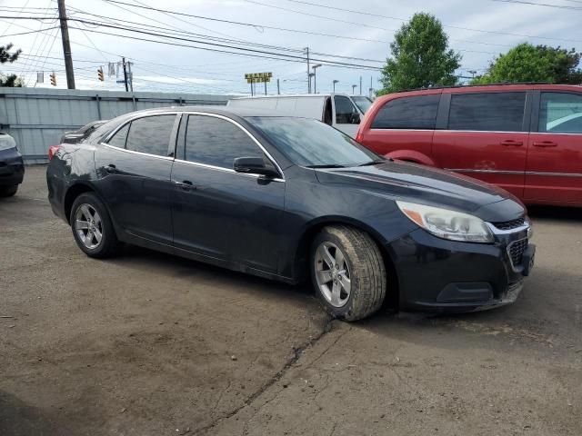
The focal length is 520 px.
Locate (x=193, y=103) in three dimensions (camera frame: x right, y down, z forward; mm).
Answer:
(-4313, -5075, 23094)

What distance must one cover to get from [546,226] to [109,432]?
6.11 m

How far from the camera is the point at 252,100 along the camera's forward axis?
52.2ft

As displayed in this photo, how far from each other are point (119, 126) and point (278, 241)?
2.38 meters

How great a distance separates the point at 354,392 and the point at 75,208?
151 inches

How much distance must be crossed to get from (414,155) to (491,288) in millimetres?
4167

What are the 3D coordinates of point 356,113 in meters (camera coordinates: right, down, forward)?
(1.75, -2.80, 14.06)

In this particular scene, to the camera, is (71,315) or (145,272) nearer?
(71,315)

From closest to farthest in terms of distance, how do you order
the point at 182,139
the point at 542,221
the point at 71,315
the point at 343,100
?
the point at 71,315 → the point at 182,139 → the point at 542,221 → the point at 343,100

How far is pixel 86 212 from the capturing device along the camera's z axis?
536cm

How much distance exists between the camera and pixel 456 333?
3.54m

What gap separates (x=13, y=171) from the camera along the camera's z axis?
30.1 ft

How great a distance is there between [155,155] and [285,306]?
189 cm

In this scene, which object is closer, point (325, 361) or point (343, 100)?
point (325, 361)

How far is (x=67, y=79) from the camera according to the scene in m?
22.9

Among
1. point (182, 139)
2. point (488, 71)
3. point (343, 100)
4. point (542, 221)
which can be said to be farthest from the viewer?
point (488, 71)

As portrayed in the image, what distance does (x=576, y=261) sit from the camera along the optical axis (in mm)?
5219

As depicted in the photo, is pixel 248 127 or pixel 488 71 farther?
pixel 488 71

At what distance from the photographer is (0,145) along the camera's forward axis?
30.0 feet

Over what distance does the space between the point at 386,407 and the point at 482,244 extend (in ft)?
4.44

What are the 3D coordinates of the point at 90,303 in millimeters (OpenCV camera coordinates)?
(-1591, 682, 4152)

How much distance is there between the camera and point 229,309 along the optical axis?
4023 mm

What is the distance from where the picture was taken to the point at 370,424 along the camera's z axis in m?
2.54
